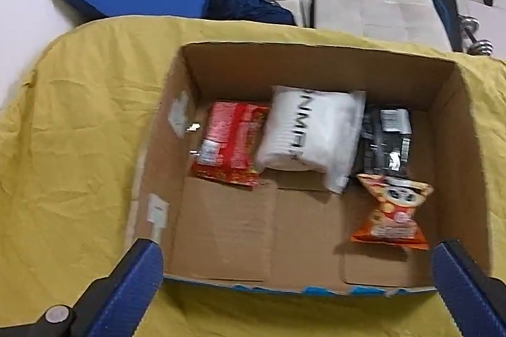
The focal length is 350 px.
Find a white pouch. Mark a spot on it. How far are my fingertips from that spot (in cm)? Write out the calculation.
Where the fingertips would meet: at (292, 226), depth: about 13.1 cm
White pouch: at (313, 129), depth: about 38.0 cm
Ahead = object depth - fingertip depth = 38.0 - 13.1 = 24.9 cm
Right of the fingertips: about 2.2 cm
Down from the fingertips: about -4.1 cm
Total distance = sqrt(ahead^2 + right^2 + down^2) = sqrt(24.9^2 + 2.2^2 + (-4.1)^2) = 25.3 cm
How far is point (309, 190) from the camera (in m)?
0.40
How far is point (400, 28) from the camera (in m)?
0.97
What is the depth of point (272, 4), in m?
0.94
